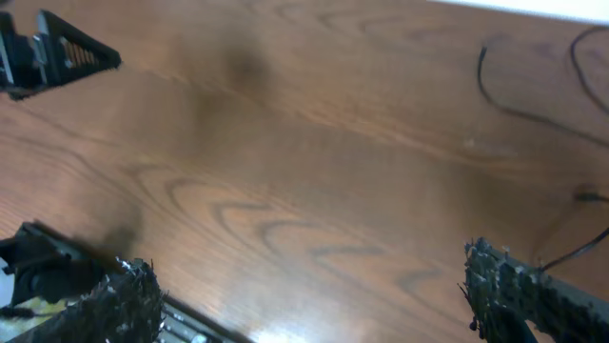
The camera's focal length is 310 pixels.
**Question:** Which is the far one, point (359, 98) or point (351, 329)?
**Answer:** Point (359, 98).

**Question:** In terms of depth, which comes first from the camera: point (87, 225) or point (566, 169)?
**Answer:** Point (566, 169).

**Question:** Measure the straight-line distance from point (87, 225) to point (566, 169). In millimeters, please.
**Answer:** 838 millimetres.

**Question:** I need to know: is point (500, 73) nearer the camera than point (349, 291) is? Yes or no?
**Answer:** No.

